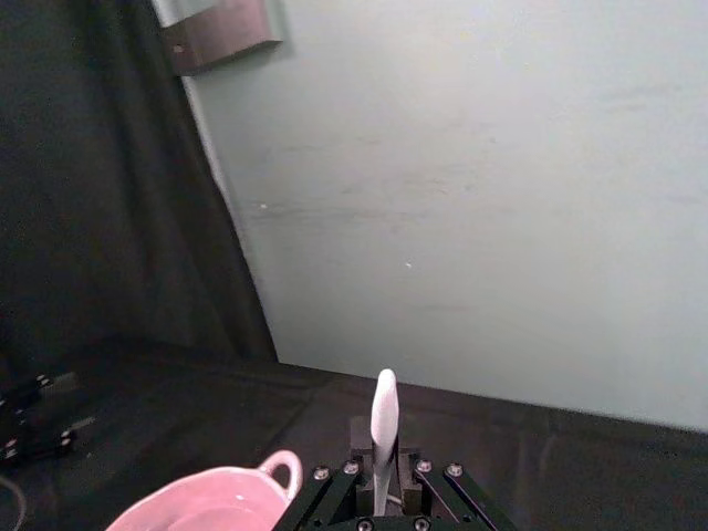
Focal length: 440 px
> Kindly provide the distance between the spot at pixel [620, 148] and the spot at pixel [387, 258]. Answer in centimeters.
41 cm
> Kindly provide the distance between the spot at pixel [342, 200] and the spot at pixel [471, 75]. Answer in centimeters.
32 cm
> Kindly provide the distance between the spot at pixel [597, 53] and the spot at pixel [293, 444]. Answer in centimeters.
62 cm
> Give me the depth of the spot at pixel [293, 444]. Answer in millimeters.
493 mm
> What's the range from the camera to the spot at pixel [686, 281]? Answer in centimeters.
61 cm
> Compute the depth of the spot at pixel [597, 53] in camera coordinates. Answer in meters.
0.56 m
